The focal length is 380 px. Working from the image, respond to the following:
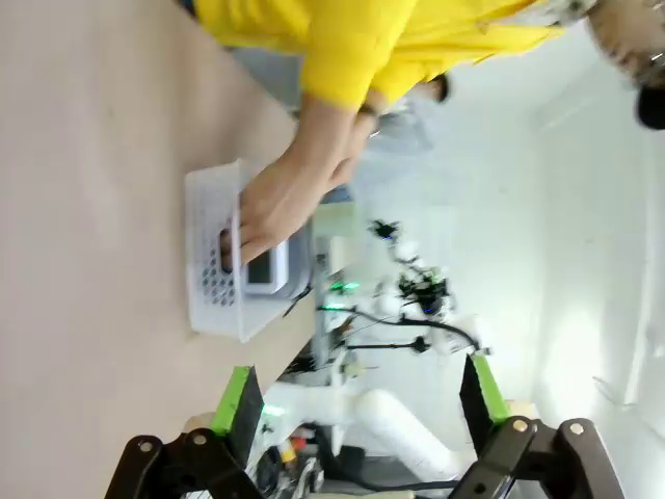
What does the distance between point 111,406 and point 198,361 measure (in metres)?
0.17

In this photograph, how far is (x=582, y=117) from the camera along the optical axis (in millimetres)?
2344

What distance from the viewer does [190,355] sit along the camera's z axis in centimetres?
43.5

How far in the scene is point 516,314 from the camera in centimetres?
335.5

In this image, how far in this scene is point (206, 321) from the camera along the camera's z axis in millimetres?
436

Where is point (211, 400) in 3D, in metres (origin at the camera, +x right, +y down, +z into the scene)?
(-0.168, 0.202, 0.479)

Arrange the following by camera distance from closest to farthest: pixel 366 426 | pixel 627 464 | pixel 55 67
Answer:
pixel 55 67, pixel 366 426, pixel 627 464

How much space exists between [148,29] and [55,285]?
0.28 metres

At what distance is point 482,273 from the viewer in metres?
3.43

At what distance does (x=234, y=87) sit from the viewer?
543 mm

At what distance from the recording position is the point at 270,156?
732 mm

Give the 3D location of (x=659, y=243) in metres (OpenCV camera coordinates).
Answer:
(1.902, -0.066, 1.602)

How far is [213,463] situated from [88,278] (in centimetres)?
25.9

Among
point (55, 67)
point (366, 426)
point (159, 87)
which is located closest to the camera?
point (55, 67)

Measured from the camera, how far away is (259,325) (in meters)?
0.48

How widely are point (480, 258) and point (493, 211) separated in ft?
1.53

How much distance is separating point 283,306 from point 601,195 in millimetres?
2623

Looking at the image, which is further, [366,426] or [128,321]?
[366,426]

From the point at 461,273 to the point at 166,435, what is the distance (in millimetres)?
3432

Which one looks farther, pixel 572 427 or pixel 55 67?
pixel 55 67

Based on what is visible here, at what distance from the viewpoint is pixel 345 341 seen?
2.67 meters

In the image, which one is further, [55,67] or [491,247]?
[491,247]

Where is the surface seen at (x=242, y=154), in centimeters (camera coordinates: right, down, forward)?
(-14.8, -16.6, 59.4)
